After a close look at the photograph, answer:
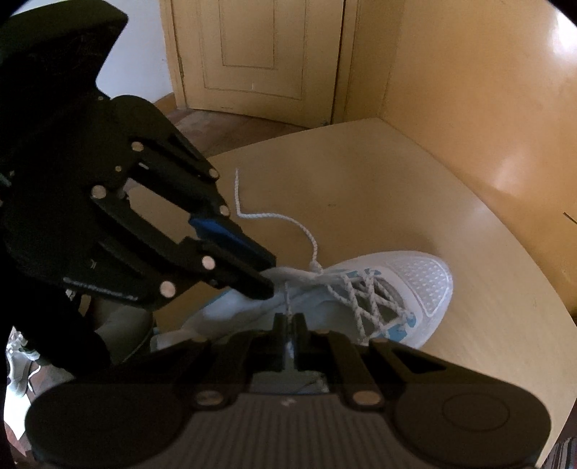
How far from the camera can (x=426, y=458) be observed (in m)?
0.03

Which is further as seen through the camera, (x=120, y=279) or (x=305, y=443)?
(x=120, y=279)

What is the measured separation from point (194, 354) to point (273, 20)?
1047mm

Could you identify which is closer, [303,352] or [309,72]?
[303,352]

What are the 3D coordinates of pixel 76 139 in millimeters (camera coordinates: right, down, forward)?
(-105, -57, 97)

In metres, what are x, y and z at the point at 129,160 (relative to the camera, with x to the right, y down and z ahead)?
(-0.082, -0.049, 0.119)

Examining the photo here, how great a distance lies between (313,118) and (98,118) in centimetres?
103.4

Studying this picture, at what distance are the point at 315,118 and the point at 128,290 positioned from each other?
42.05 inches

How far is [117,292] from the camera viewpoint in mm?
105

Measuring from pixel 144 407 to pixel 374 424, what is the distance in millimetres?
49

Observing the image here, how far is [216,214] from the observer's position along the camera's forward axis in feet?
0.54

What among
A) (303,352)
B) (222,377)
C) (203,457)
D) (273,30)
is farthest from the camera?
(273,30)

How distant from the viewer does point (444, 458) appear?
0.03 meters

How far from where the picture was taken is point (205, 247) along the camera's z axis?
0.469 ft

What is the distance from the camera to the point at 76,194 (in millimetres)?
97

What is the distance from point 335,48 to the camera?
0.72m

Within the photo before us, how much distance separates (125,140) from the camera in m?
0.12

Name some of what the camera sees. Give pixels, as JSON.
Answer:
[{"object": "pale wooden table", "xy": [414, 201]}, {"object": "white tongue", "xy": [288, 272]}]
